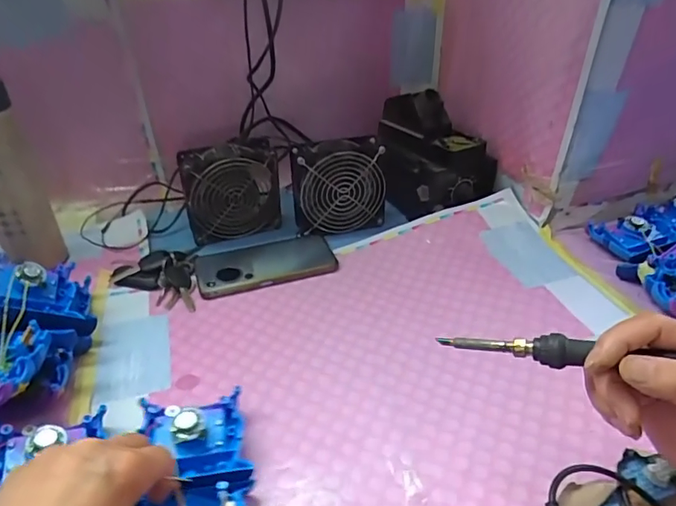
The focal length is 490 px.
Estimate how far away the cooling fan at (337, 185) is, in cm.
65.6
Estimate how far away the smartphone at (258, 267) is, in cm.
61.4
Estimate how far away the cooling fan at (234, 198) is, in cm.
64.7
